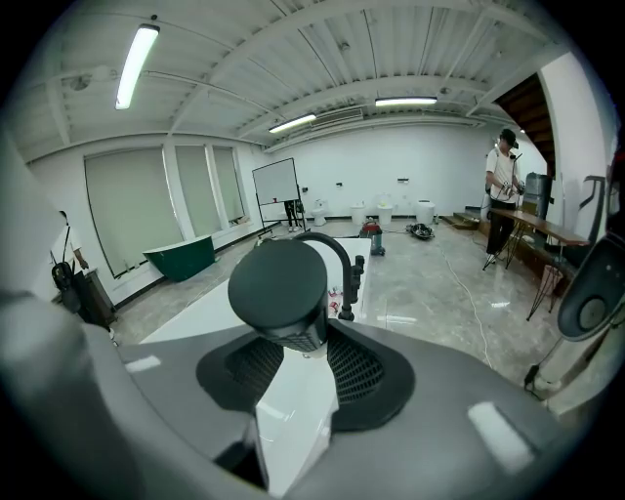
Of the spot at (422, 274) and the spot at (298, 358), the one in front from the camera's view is the spot at (298, 358).
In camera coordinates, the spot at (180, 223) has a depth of 8.4 ft.
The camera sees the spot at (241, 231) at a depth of 13.5 ft.
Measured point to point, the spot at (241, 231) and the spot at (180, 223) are 5.7 ft apart.
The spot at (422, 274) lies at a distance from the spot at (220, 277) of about 9.4 ft.
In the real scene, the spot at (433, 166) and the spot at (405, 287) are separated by 12.6 ft, point to point.
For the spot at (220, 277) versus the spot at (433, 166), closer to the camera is the spot at (220, 277).
